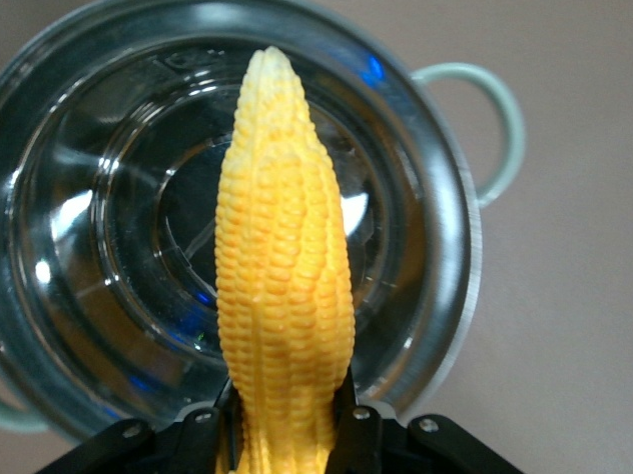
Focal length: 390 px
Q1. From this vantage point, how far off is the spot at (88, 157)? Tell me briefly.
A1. 9.5 inches from the camera.

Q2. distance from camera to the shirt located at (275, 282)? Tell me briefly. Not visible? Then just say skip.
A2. skip

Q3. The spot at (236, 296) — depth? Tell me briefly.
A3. Depth: 4.8 inches.

